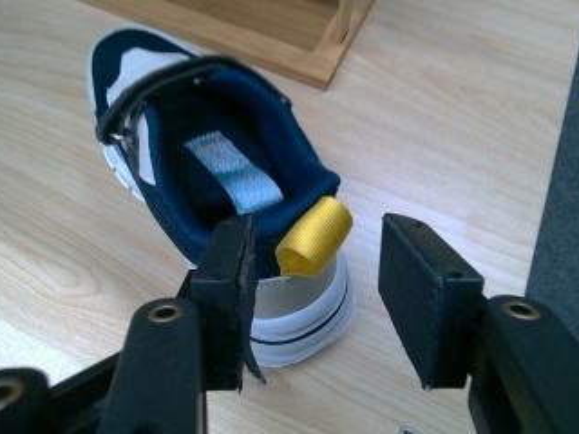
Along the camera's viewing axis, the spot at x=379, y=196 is 0.25 m out.
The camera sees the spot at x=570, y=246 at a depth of 0.91 m.
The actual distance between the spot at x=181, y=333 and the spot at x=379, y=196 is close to 0.20 m.
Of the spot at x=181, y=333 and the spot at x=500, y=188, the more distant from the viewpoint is the spot at x=500, y=188.
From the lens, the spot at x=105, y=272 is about 0.22 m away.
